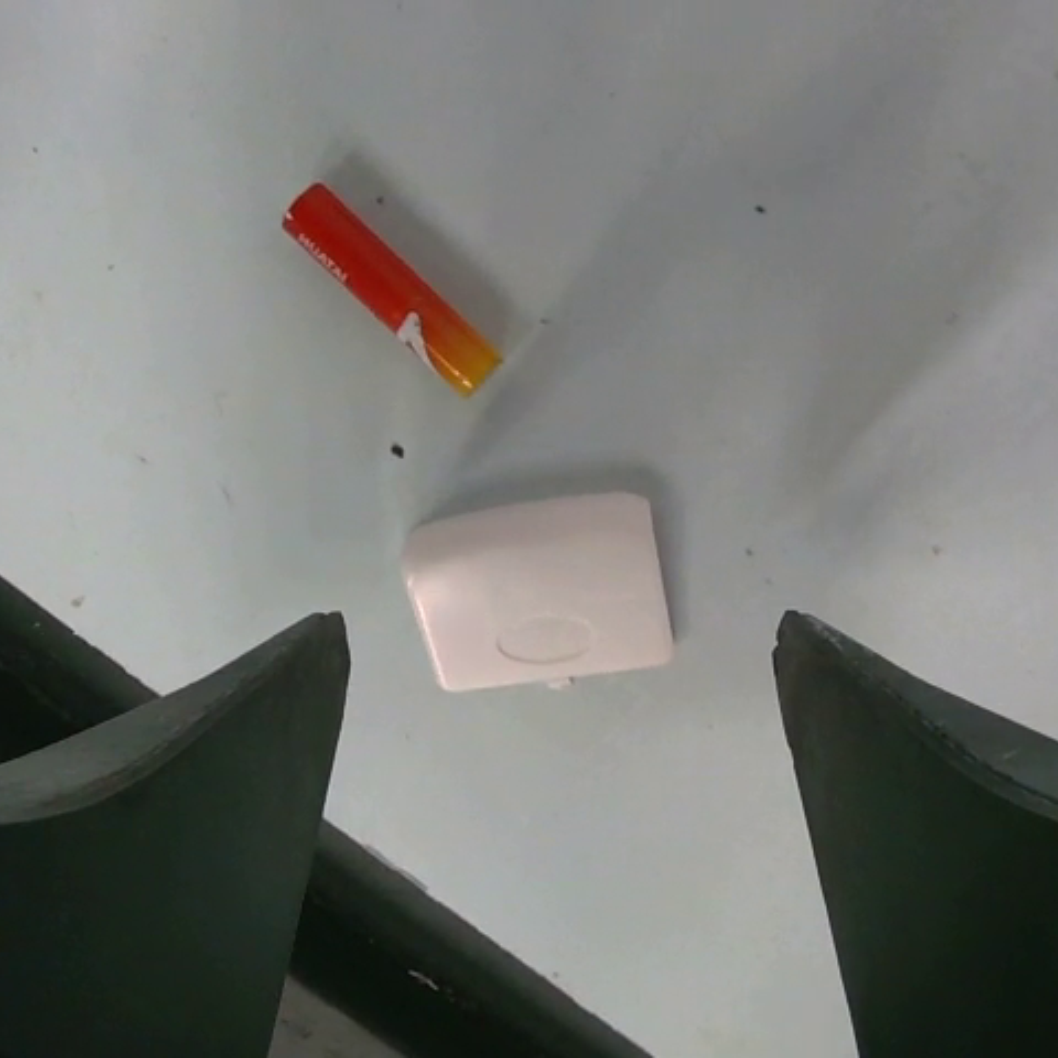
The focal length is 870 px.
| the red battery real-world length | 1.7 inches |
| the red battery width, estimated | 0.4 inches |
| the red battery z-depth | 5.9 inches |
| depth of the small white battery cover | 6.8 inches |
